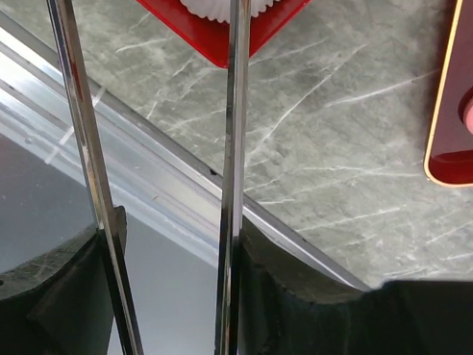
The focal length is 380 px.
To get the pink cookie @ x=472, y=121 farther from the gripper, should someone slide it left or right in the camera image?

right

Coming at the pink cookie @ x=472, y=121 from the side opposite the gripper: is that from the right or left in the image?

right

